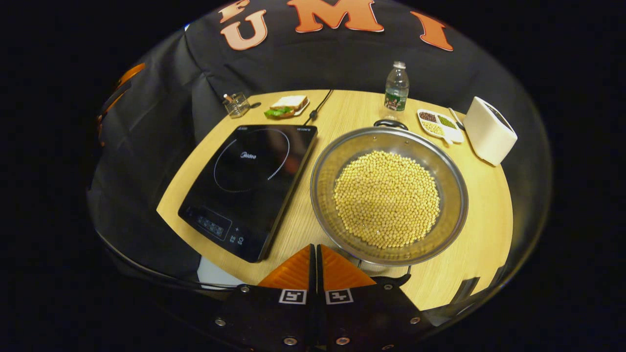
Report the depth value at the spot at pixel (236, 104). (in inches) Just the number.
19.4
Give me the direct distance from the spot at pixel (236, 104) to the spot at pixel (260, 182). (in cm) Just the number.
45.7
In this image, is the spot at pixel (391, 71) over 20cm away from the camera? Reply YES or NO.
YES.
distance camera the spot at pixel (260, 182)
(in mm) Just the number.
269
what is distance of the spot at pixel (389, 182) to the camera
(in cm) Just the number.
26.7
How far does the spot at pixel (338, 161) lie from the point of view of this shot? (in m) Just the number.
0.285
